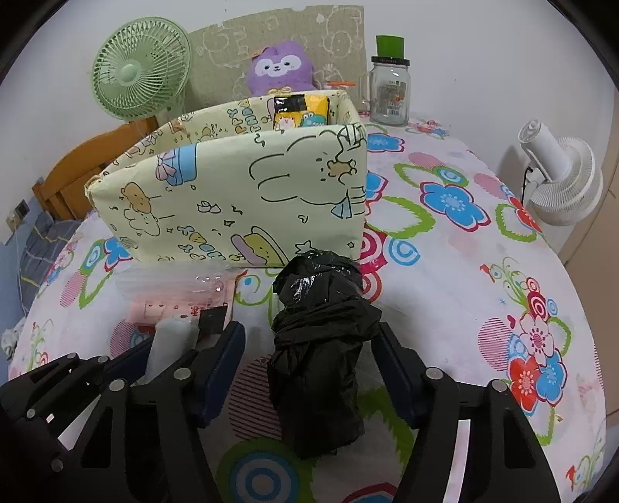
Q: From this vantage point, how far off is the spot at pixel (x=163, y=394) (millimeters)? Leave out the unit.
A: 60
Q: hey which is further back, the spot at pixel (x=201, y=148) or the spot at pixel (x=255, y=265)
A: spot at pixel (x=255, y=265)
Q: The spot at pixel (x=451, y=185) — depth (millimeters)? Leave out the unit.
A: 230
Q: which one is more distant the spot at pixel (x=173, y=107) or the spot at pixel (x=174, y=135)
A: spot at pixel (x=173, y=107)
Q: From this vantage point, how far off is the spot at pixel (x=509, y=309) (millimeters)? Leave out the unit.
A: 125
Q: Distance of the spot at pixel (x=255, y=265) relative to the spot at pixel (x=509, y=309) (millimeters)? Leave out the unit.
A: 191
